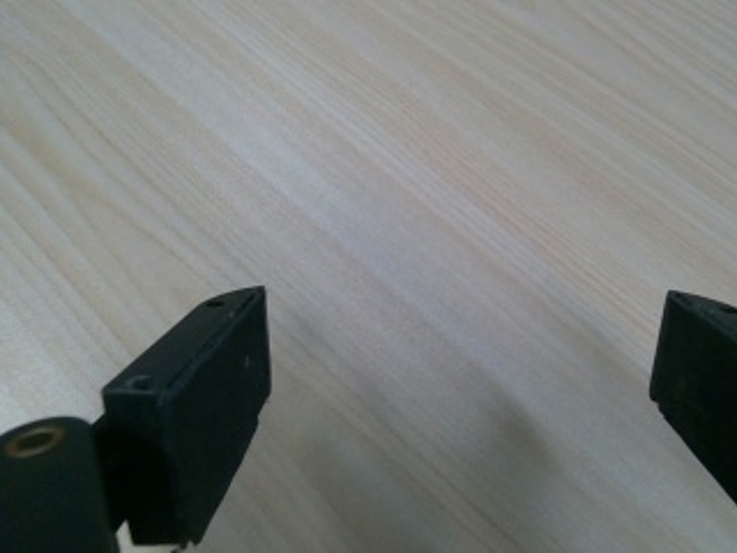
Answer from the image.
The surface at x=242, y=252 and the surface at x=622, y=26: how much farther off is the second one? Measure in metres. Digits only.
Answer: 0.055
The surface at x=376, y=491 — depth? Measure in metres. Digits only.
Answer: 0.116
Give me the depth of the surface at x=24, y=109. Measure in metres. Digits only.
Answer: 0.152
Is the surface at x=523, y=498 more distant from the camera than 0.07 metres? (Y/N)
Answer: Y.
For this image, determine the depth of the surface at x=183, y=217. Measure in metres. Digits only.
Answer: 0.142
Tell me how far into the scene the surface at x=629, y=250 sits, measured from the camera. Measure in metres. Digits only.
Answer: 0.148
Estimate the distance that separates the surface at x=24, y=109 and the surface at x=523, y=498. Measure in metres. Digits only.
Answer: 0.173
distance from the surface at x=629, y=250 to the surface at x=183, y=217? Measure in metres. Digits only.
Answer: 0.132
